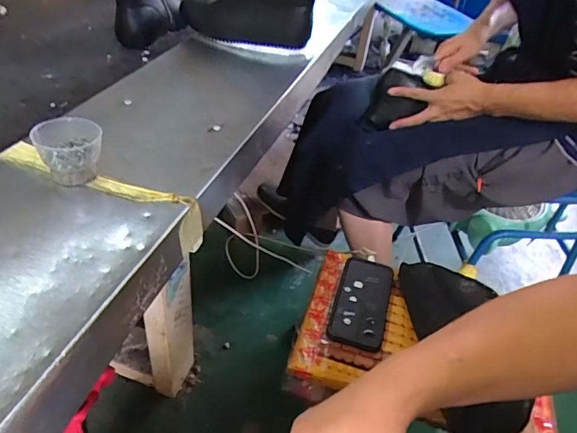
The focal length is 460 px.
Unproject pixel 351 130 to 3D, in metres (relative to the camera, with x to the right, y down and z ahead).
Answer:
(0.137, -0.187, 0.998)

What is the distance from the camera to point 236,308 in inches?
49.11

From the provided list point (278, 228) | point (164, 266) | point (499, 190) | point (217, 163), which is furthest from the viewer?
point (278, 228)

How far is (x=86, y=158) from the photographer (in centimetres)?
46.5

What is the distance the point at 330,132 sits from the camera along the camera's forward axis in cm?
99.7

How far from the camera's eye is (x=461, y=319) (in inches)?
14.78

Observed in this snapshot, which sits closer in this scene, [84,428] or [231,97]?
[231,97]

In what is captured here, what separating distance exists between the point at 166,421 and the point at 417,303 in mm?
620

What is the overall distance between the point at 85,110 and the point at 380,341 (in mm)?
512

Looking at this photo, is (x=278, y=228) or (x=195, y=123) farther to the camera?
(x=278, y=228)

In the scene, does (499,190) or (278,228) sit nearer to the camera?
(499,190)

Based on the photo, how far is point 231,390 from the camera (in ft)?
3.52

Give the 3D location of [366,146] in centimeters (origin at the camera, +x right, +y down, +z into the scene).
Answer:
(16.5, -14.9, 96.2)

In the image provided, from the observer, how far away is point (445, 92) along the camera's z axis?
3.006ft

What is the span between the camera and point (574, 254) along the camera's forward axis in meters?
1.09

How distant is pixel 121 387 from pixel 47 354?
76.2cm

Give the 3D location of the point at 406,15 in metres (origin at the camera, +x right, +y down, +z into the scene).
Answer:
(0.422, -0.718, 1.627)

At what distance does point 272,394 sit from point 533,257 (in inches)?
41.85

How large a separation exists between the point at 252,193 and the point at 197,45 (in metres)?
0.81

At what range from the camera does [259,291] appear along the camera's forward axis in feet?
4.29

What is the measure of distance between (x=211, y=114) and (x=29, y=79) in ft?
1.03

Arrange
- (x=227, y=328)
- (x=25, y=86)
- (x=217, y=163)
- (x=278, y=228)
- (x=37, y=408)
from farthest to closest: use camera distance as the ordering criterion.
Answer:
(x=278, y=228)
(x=227, y=328)
(x=25, y=86)
(x=217, y=163)
(x=37, y=408)

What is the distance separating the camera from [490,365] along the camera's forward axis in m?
0.34
